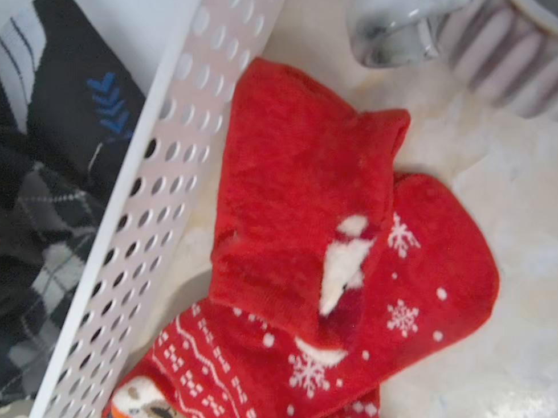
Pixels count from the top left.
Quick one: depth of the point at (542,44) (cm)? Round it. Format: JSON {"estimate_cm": 11}
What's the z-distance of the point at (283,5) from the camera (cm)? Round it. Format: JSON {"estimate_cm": 19}
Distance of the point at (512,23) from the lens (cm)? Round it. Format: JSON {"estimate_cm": 12}
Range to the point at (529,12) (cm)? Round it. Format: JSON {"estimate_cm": 11}
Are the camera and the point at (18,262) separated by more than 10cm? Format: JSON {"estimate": true}
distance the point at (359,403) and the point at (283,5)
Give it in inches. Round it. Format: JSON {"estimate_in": 7}
